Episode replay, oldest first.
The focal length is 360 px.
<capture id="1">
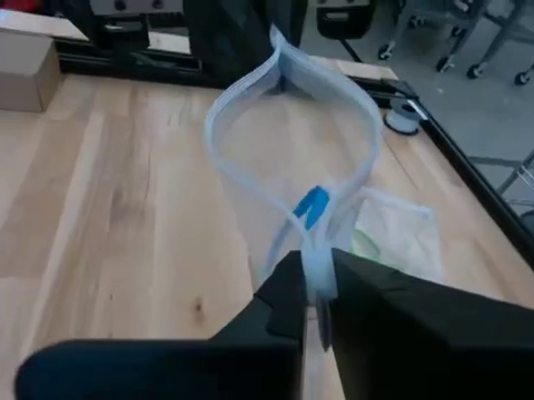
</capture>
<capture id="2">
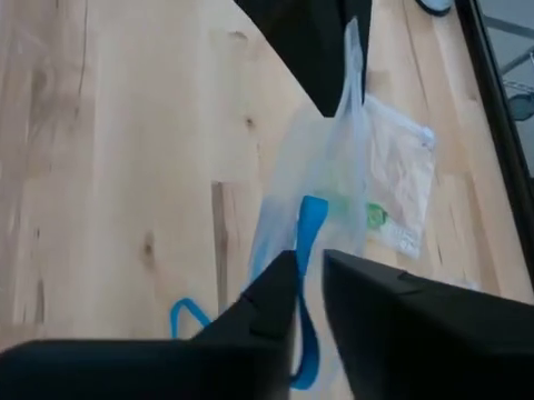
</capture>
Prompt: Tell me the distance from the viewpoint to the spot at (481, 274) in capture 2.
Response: Estimated at 37.6 cm.

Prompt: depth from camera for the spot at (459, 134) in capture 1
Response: It's 229.2 cm away.

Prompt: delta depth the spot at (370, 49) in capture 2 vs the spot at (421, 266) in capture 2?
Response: Estimated 6.4 cm.

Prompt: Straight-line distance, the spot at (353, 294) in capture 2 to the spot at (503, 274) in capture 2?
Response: Around 39.6 cm, point to point.

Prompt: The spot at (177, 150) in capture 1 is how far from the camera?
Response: The depth is 45.6 cm.

